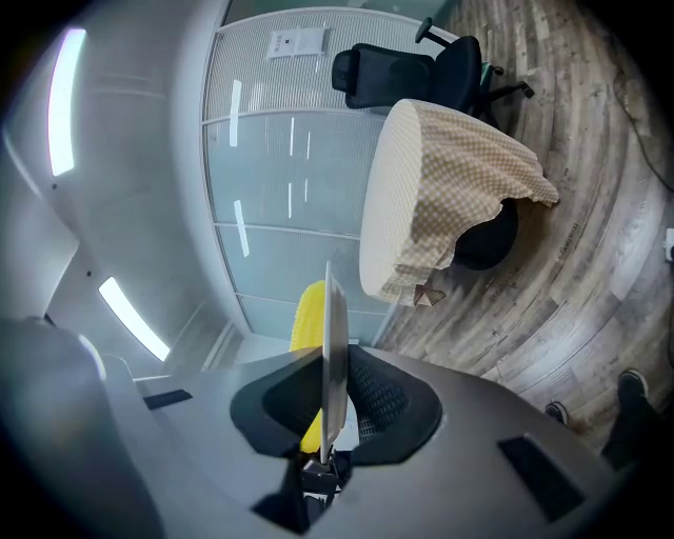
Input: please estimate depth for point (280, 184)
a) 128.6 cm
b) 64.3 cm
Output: a) 128.6 cm
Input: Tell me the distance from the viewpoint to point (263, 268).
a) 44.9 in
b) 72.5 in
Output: b) 72.5 in
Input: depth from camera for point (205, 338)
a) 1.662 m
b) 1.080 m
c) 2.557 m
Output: c) 2.557 m
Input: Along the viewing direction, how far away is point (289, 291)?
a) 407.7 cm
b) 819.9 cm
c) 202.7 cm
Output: c) 202.7 cm
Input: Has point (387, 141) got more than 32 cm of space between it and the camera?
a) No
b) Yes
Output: b) Yes
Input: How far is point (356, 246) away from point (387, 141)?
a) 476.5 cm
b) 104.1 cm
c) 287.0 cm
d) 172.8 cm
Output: b) 104.1 cm
